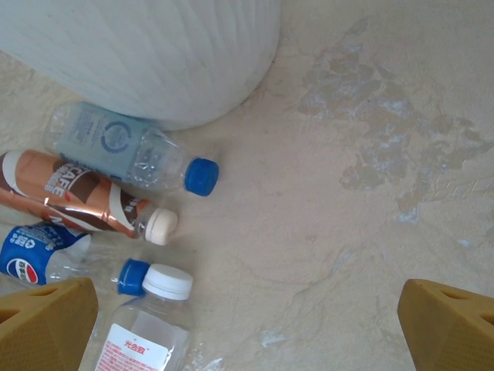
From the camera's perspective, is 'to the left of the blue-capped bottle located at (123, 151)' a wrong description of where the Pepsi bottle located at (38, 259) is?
No.
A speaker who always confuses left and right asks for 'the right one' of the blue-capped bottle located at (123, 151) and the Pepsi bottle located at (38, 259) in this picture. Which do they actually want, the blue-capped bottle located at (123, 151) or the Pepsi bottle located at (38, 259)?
The Pepsi bottle.
